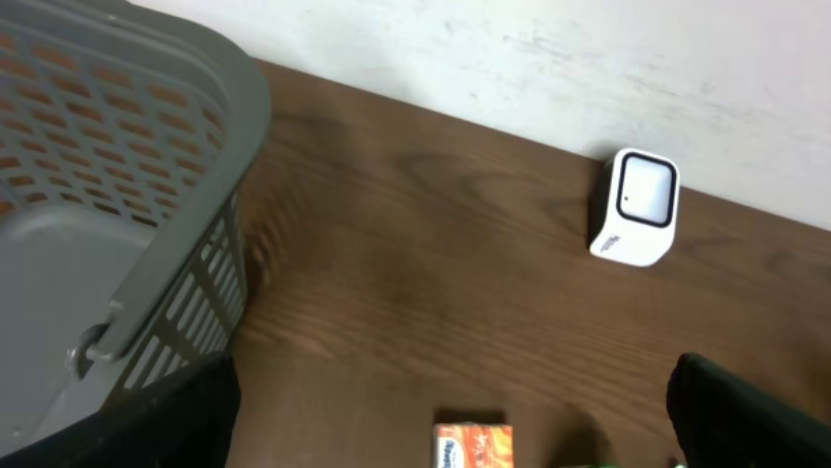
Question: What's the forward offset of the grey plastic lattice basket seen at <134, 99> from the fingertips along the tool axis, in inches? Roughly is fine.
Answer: about 9 inches

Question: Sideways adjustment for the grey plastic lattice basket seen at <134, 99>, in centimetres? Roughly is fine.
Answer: 20 centimetres to the left

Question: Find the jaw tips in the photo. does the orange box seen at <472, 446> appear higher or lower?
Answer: lower

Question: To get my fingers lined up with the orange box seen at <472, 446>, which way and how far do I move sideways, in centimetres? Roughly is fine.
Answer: 2 centimetres to the right

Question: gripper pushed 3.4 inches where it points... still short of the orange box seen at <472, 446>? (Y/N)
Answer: Y

